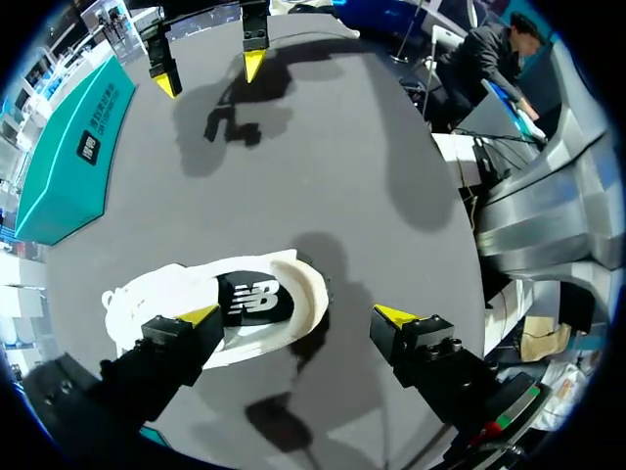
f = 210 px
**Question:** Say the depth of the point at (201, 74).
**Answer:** 30.1 centimeters

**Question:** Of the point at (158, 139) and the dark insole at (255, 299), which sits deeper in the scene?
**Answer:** the point at (158, 139)

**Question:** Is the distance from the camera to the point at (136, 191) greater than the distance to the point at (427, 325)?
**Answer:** yes

